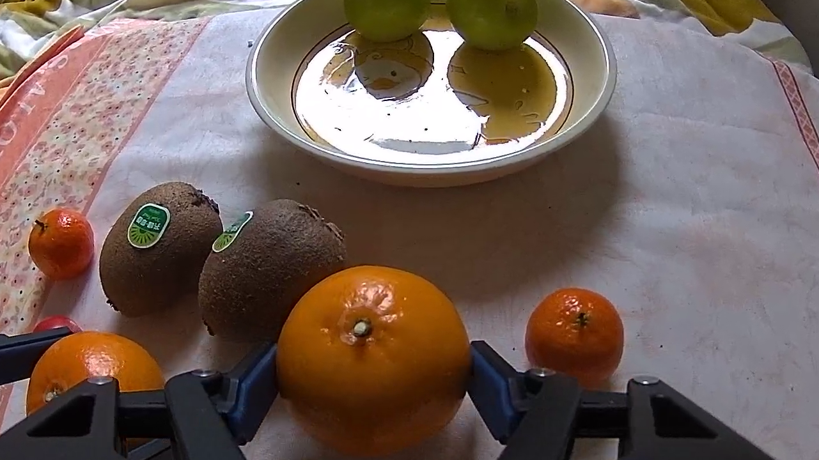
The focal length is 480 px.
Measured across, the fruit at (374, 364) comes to 5.1 centimetres.
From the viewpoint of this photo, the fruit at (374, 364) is 11.3 centimetres away.
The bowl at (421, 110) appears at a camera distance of 24.8 centimetres.
